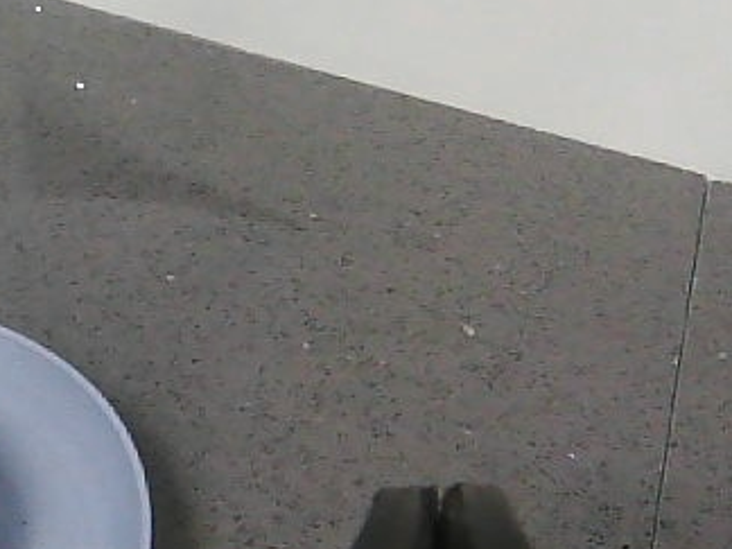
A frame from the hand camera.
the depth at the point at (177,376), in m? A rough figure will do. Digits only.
0.42
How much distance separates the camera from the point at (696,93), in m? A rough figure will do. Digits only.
0.57
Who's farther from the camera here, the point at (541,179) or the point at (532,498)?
point at (541,179)
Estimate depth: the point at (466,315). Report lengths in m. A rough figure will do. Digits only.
0.47
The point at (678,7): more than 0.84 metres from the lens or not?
no
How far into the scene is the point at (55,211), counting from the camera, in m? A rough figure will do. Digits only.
0.50
